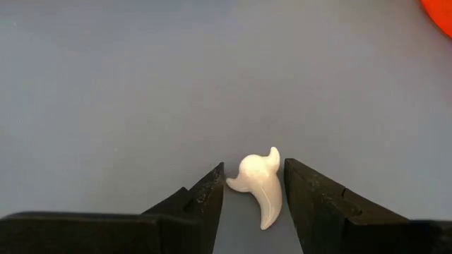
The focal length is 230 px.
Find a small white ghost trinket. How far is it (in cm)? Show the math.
Pixel: (259, 185)
Edges: (245, 157), (281, 205)
Size in pixels = sqrt((281 - 245)^2 + (205 - 157)^2) = 60 px
Real size ≈ 2.8 cm
Depth = focal length * real size / size in pixels = 230 * 2.8 / 60 = 10.7 cm
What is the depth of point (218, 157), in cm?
11.2
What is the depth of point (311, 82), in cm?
12.9
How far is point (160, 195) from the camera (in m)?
0.105
